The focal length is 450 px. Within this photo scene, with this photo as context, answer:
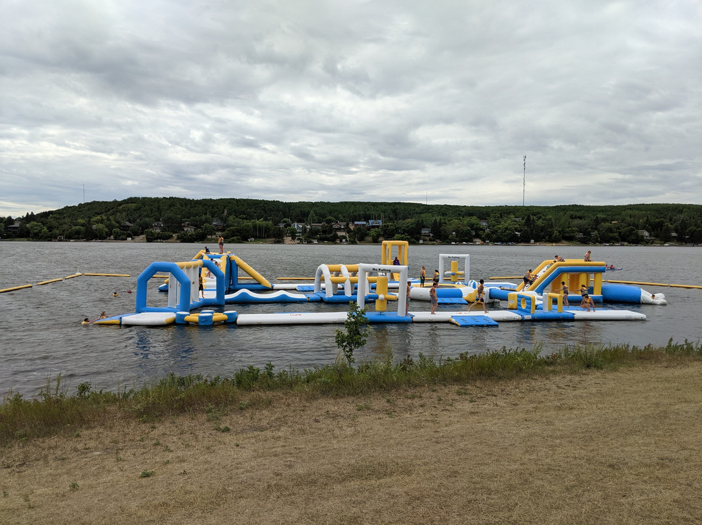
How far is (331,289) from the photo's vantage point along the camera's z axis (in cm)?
2272

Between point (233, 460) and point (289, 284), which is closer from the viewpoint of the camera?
point (233, 460)

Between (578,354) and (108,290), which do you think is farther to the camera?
(108,290)

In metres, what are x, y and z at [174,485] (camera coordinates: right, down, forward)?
(-1.85, 2.33, 4.75)

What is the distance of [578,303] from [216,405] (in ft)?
67.3

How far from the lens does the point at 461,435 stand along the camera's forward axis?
5984 mm

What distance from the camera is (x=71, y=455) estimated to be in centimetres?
564

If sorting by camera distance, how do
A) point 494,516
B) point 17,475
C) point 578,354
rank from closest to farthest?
point 494,516, point 17,475, point 578,354

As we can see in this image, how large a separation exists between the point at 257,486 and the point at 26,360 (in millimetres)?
11361

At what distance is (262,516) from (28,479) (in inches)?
113

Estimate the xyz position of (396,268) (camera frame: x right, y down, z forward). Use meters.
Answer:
(1.75, 0.24, 17.59)

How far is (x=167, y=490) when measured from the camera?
4.64 meters

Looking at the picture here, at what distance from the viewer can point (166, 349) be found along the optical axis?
539 inches

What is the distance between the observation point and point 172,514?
4.19m

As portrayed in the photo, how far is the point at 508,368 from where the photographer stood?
9.34m

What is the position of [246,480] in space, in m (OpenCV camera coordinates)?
(-1.10, 2.31, 4.81)

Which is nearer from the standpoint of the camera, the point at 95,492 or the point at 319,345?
the point at 95,492

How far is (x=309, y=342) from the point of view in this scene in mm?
14688

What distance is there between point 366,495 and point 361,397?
3309 millimetres

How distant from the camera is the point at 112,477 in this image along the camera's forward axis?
197 inches

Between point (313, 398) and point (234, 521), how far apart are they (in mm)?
3686

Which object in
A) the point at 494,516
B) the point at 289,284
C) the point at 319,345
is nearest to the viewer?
the point at 494,516

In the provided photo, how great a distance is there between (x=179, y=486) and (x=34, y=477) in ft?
5.83
